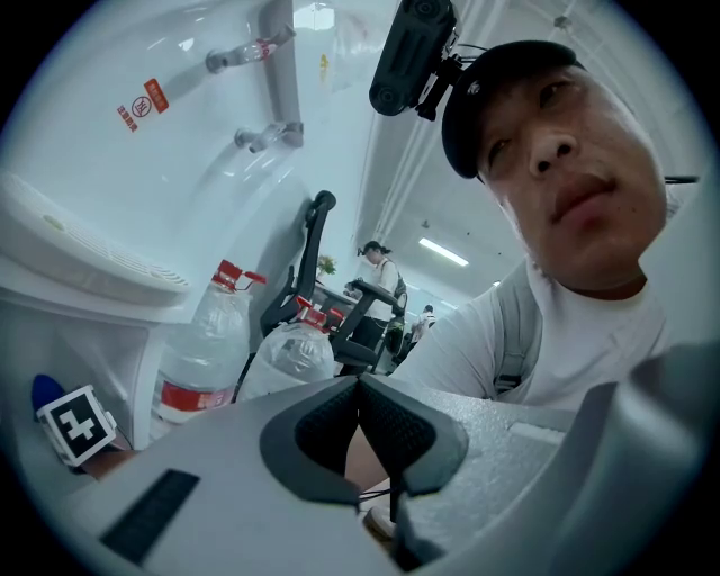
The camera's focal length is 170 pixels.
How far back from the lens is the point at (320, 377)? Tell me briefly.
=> From where the picture was taken, the point at (320, 377) is about 45.6 centimeters away.
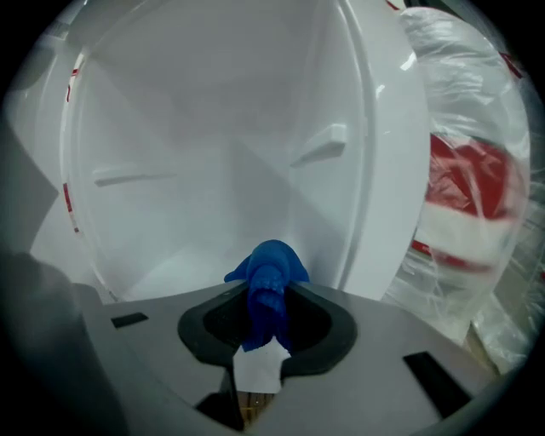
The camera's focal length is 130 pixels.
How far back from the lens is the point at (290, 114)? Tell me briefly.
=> From where the picture was taken, the point at (290, 114) is about 16.5 centimeters away.
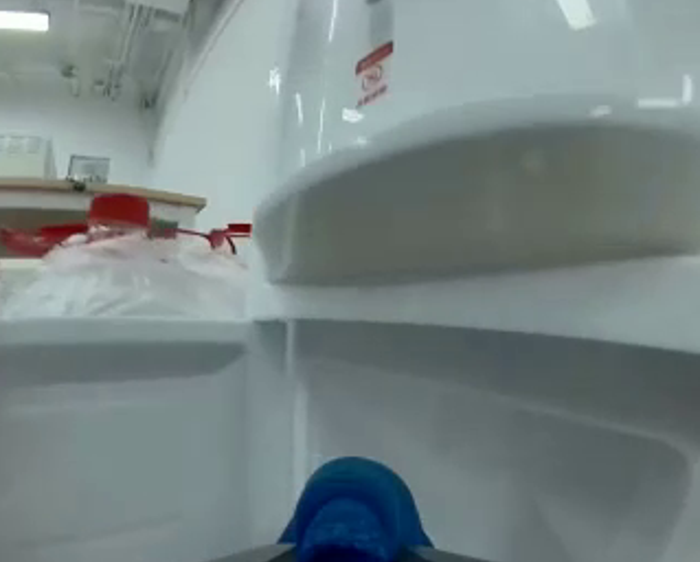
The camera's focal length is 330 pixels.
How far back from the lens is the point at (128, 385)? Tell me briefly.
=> From where the picture was taken, the point at (128, 385) is about 20.2 centimeters away.
